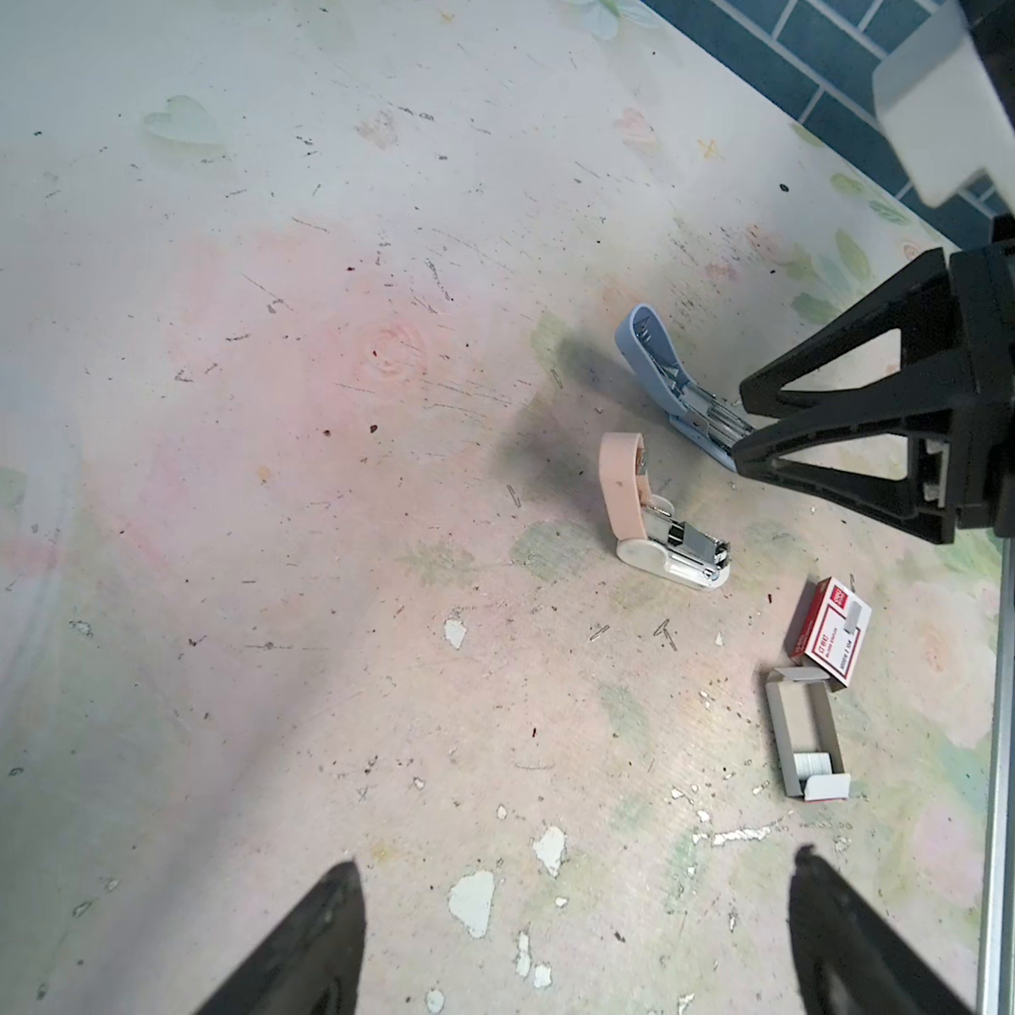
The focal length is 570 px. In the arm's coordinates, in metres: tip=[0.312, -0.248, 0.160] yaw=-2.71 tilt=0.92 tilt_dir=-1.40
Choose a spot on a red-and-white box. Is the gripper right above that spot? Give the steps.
Red-and-white box: pixel (835, 625)
Spot straight below the gripper: (447, 849)
Gap right in the image ≈ 0.199 m
Gap up in the image ≈ 0.098 m
Image right, in the arm's axes = (cos(yaw), sin(yaw)) = (cos(-2.71), sin(-2.71)) = (-0.908, -0.418)
Image up, in the arm's axes = (-sin(yaw), cos(yaw)) = (0.418, -0.908)
Move = gap right × image right + gap up × image up = 0.199 × (-0.908, -0.418) + 0.098 × (0.418, -0.908) = (-0.140, -0.172) m
Goal = tip + move = (0.312, -0.248) + (-0.140, -0.172) = (0.172, -0.420) m
Length of the move = √((-0.140)² + (-0.172)²) = 0.222 m
Lined up (within 0.02 m)? 0.222 ≥ 0.02, so no
